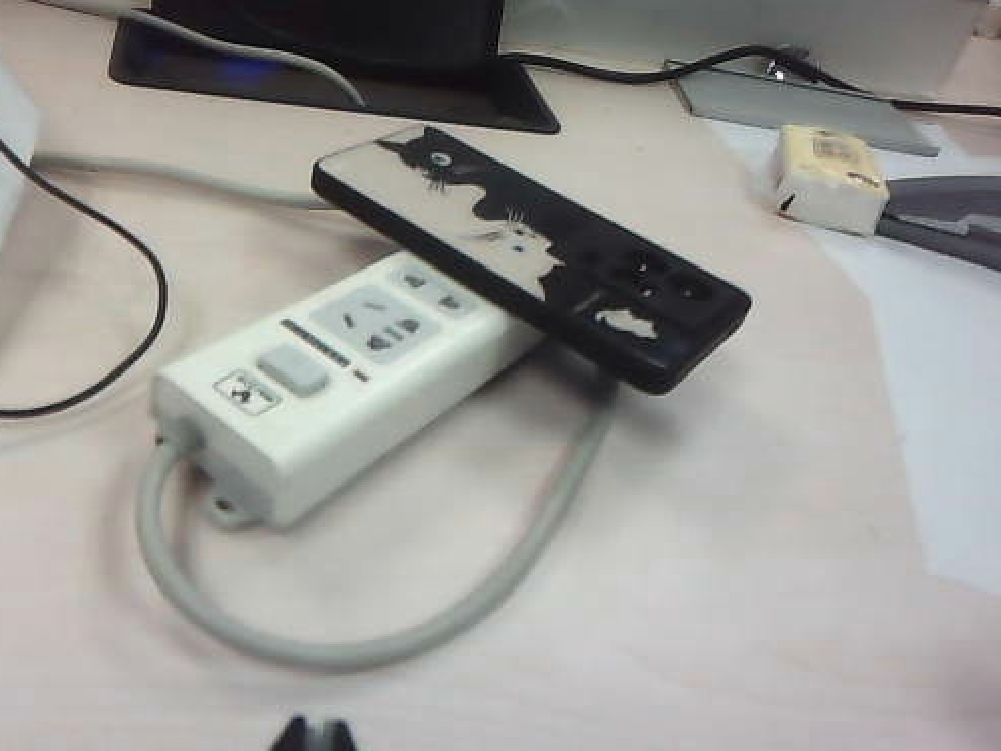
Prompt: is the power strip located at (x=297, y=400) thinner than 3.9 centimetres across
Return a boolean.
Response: False

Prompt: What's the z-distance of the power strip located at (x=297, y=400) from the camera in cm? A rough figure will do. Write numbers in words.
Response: Twenty-eight centimetres.

